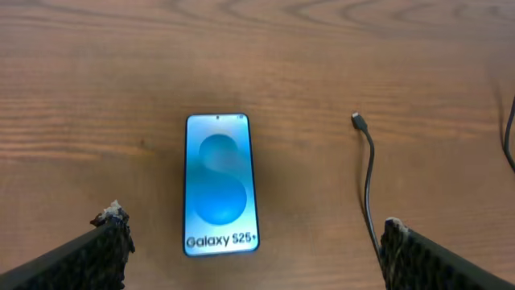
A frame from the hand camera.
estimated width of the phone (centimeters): 7
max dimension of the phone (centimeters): 16
